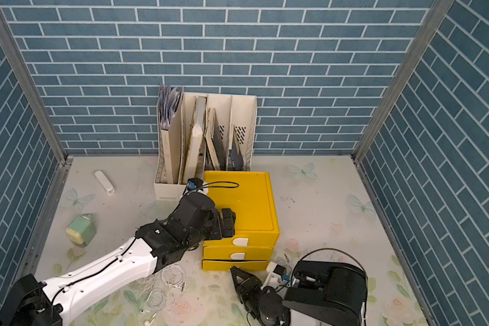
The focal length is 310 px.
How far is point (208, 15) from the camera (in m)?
0.860
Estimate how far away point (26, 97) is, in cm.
102.9
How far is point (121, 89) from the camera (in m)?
1.044
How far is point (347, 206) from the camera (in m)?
1.091
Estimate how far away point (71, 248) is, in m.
0.975
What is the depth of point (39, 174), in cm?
111.2
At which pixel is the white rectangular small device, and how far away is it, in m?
(109, 189), 1.095 m
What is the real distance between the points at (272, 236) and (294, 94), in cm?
54.5
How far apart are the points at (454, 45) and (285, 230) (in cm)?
67.2
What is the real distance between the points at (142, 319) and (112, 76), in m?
0.744
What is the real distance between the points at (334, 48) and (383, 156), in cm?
44.3
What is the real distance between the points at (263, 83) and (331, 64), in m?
0.217
